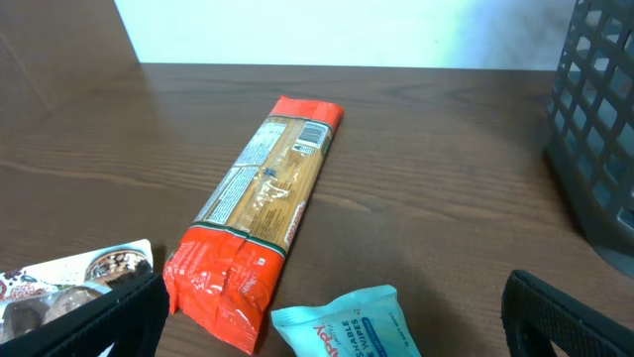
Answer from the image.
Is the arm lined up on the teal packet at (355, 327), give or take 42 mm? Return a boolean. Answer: False
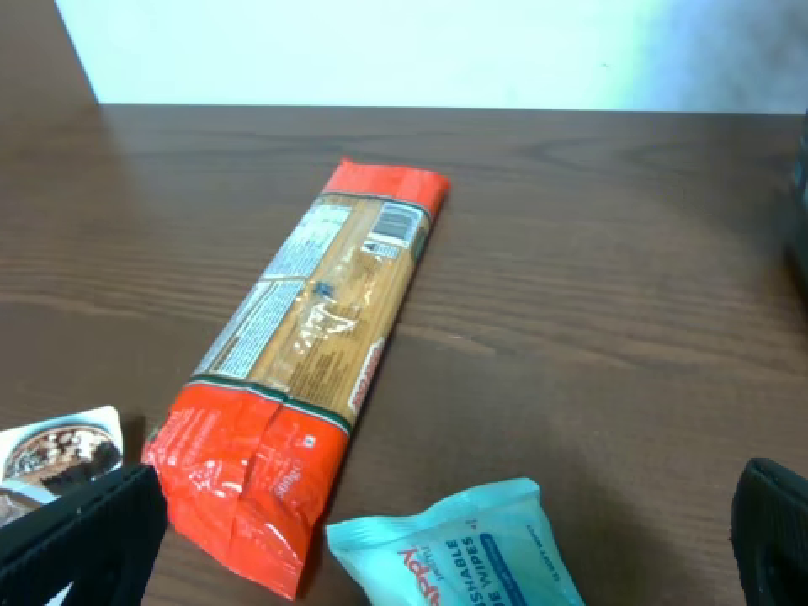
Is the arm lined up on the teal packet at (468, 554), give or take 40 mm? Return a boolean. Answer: False
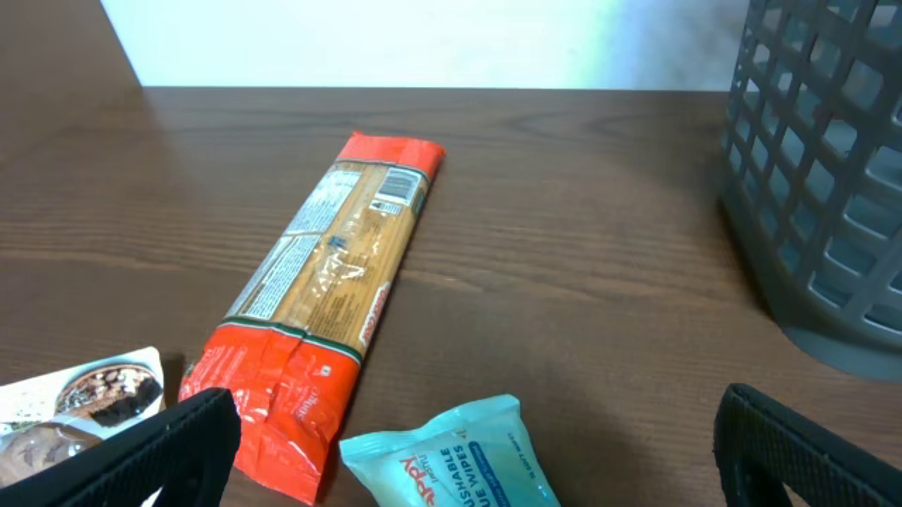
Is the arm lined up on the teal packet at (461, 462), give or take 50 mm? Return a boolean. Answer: False
